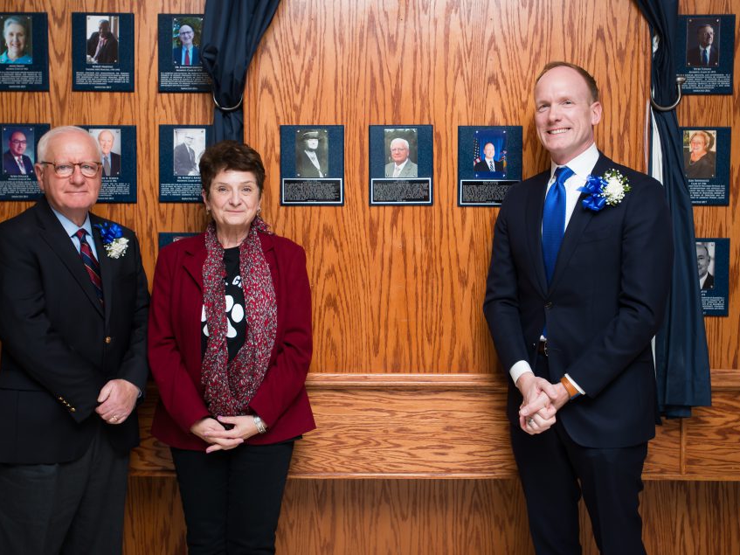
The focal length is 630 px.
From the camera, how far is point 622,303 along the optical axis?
208 centimetres

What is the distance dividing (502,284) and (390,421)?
0.76 metres

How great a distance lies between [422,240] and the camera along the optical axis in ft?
8.64

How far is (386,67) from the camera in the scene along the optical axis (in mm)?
2601

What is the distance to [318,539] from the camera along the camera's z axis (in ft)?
9.22

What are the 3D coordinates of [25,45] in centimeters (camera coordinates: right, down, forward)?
(-144, -97, 260)

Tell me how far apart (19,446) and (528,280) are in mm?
1758

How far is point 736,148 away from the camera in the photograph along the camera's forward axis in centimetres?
265

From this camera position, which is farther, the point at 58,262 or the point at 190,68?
the point at 190,68

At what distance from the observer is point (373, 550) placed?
282 centimetres

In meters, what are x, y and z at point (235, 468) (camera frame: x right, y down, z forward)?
(-0.46, 0.65, 2.13)

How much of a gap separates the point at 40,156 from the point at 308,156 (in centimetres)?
100

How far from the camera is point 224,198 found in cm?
211

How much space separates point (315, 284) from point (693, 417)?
1.65 metres

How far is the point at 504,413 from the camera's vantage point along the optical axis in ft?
8.53

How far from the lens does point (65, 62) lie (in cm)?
262

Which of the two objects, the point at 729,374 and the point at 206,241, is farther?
the point at 729,374

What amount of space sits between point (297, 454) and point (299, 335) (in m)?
0.71

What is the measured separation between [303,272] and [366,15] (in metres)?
1.15

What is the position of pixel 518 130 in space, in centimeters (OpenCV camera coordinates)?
(61, -61, 260)

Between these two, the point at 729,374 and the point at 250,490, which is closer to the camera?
the point at 250,490
